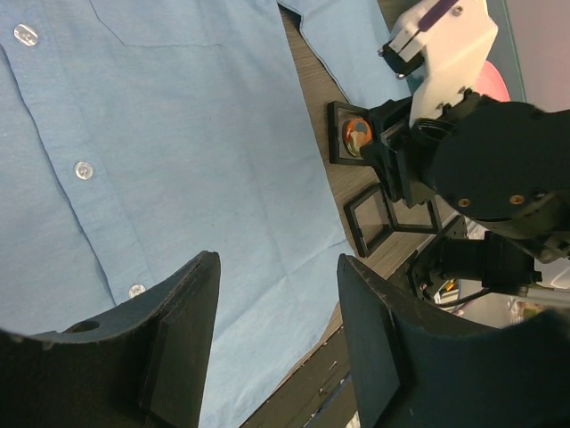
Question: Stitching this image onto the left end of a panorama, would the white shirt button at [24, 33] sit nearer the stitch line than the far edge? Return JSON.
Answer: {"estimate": "no"}

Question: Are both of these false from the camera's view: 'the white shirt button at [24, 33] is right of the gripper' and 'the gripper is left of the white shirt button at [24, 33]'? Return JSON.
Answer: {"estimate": "yes"}

